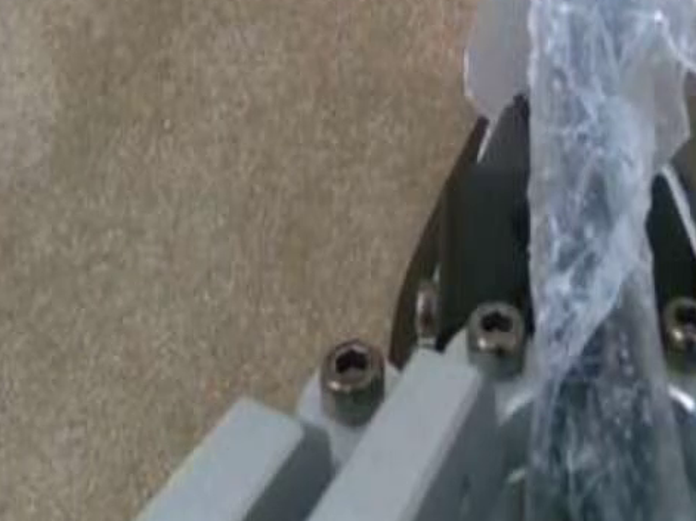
Operator: Find the distance between the spot at pixel (314, 301) and the spot at pixel (104, 517). Measure in cm. Tell me briefly.
Robot: Around 11.6 centimetres, point to point.
Operator: Find the real distance, not the image one, between the spot at pixel (148, 409) and the spot at pixel (228, 374). Measure in cm. Tell me briefly.
Robot: Roughly 3.7 centimetres in a straight line.
Operator: Judging from the image, how far is the spot at pixel (111, 431) from the spot at pixel (77, 297) in cm? Tell me briefly.
Robot: Estimated: 5.1 centimetres.
Operator: What depth does the camera see the spot at pixel (6, 300) at in cm? Tell me briefly.
Robot: Roughly 36.8 centimetres.
Operator: What's the depth to the spot at pixel (148, 409) in cm? Tell me briefly.
Robot: Close to 36.3 centimetres.
Operator: 20 centimetres — is the spot at pixel (104, 517) closer than that to the camera?
Robot: Nope
Operator: I'd like the distance from the camera to the spot at pixel (314, 301). Measure in cm. Tell me briefly.
Robot: About 37.9 centimetres from the camera.
Operator: Tell me the distance between the camera and the spot at pixel (77, 297). Measure in cm. Answer in a sentence.
Robot: The camera is 37.1 centimetres from the spot at pixel (77, 297).
